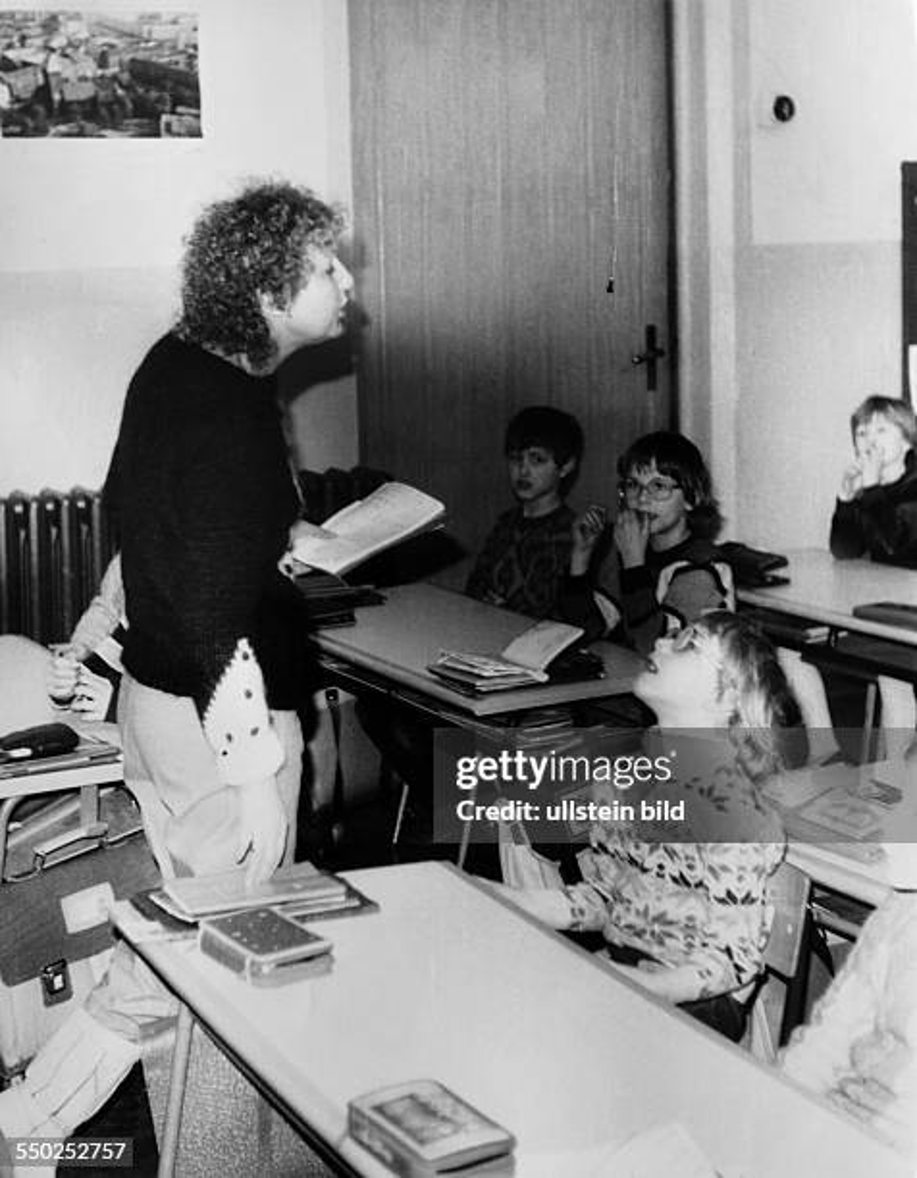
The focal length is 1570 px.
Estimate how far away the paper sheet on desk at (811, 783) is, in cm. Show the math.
Edge pixels: (767, 798), (859, 767)
Actual size ≈ 14.3 cm
Size in pixels = √((859 - 767)² + (798 - 767)²) = 97 px
Depth = focal length × actual size / size in pixels = 1570 × 14.3 / 97 = 231.5 cm
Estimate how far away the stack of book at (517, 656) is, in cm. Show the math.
Edge pixels: (434, 674), (582, 630)
Actual size ≈ 29.4 cm
Size in pixels = √((582 - 434)² + (674 - 630)²) = 154 px
Depth = focal length × actual size / size in pixels = 1570 × 29.4 / 154 = 299.7 cm
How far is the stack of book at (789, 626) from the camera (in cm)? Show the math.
Edge pixels: (736, 610), (830, 635)
Actual size ≈ 21.8 cm
Size in pixels = √((830 - 736)² + (635 - 610)²) = 97 px
Depth = focal length × actual size / size in pixels = 1570 × 21.8 / 97 = 352.8 cm
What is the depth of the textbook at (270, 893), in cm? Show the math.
Edge pixels: (157, 904), (342, 881)
Actual size ≈ 21.5 cm
Size in pixels = √((342 - 157)² + (904 - 881)²) = 186 px
Depth = focal length × actual size / size in pixels = 1570 × 21.5 / 186 = 181.5 cm
